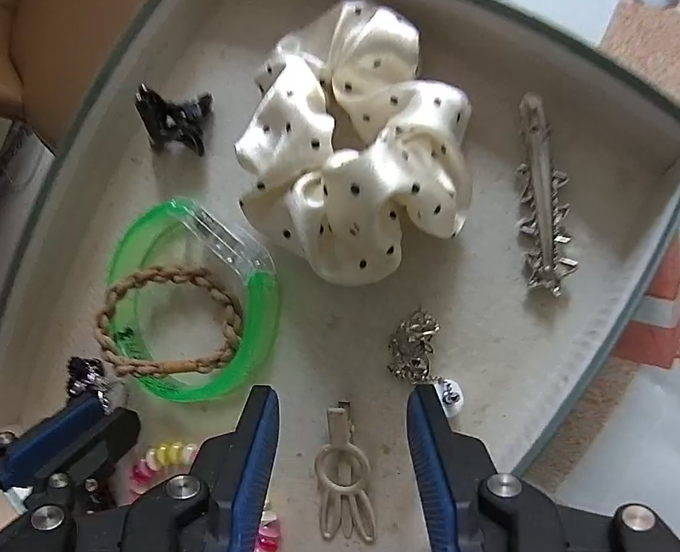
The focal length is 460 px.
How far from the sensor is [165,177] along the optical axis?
0.18m

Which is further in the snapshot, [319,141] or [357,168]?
[319,141]

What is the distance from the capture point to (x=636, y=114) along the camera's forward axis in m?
0.11

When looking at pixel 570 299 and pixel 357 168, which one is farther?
pixel 570 299

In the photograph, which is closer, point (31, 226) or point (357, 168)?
point (357, 168)

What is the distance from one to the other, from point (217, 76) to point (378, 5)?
7.5 cm

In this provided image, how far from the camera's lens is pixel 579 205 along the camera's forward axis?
0.13 metres

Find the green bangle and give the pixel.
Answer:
(196, 298)

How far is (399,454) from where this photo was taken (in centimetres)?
14.6

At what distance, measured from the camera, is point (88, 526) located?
7.0 centimetres

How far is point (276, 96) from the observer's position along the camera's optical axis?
12.9 centimetres

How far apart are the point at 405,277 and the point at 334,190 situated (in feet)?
0.17

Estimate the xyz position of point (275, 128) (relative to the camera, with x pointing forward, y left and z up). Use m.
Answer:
(0.132, 0.019, 0.044)

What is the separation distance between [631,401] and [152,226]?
0.19m

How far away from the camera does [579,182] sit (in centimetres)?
13.2

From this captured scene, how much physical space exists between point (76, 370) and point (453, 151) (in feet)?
0.61

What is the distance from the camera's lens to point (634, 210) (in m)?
0.13

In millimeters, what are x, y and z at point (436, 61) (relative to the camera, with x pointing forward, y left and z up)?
(145, -33, 74)
